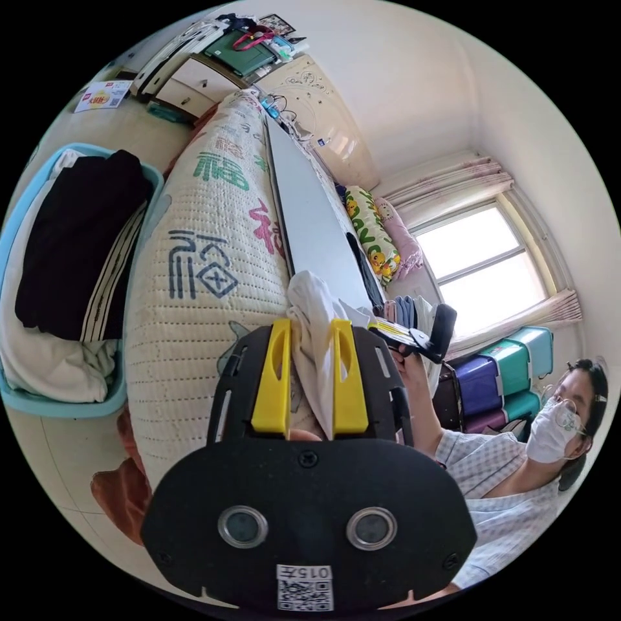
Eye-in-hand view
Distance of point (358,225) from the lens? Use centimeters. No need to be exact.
Roughly 161 cm from the viewpoint.
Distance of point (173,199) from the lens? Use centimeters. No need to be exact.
Roughly 16 cm from the viewpoint.
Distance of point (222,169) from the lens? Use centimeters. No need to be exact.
Roughly 22 cm from the viewpoint.
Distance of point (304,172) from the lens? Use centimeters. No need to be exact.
Roughly 68 cm from the viewpoint.
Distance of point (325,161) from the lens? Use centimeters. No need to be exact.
Roughly 181 cm from the viewpoint.
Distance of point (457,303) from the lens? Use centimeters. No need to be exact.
Roughly 183 cm from the viewpoint.
